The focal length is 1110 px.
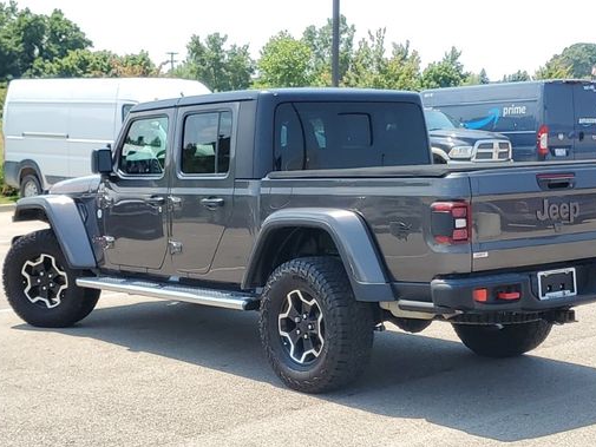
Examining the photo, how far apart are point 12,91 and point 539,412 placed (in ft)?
58.0

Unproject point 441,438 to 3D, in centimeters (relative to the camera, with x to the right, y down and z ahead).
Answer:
(75, 112, 580)

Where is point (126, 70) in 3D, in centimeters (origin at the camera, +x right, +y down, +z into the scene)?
(-1037, -930, 6767)

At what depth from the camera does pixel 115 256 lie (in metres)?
8.71

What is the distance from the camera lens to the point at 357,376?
21.9 feet

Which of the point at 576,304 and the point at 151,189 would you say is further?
the point at 151,189

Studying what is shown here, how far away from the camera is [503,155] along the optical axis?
69.3 ft

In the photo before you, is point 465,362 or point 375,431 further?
point 465,362

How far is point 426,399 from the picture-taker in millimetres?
6670

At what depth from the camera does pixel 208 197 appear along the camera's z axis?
305 inches

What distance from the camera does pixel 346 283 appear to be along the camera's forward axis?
21.9 feet

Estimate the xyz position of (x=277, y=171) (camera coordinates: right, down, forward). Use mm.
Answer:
(-134, -348, 7455)

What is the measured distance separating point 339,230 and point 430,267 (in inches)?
24.4

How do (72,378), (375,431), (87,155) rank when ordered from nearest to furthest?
1. (375,431)
2. (72,378)
3. (87,155)

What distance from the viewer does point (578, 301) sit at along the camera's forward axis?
6.52m

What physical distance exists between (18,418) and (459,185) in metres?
2.79

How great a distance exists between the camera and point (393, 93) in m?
8.18

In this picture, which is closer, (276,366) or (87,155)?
(276,366)

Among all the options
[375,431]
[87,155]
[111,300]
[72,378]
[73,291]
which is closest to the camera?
[375,431]

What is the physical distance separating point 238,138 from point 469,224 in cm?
209

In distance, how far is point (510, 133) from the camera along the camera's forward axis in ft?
72.1

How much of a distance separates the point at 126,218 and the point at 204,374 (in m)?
1.71

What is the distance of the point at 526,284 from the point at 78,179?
4.49 meters
